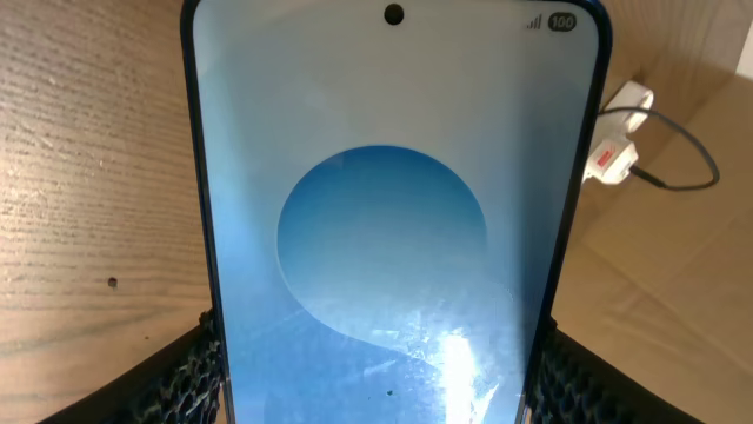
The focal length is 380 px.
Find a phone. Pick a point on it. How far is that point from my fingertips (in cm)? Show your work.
Where the fingertips would meet: at (375, 347), depth ≈ 9.5 cm
Phone: at (393, 118), depth ≈ 7.4 cm
Forward = object depth - fingertip depth = 7.4 - 9.5 = -2.1 cm
Right of the fingertips ≈ 0.4 cm
Down from the fingertips ≈ -5.2 cm
Straight-line distance = √(forward² + right² + down²) = √((-2.1)² + 0.4² + (-5.2)²) = 5.6 cm
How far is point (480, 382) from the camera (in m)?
0.090
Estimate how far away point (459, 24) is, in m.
0.067
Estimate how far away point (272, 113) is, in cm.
7.4
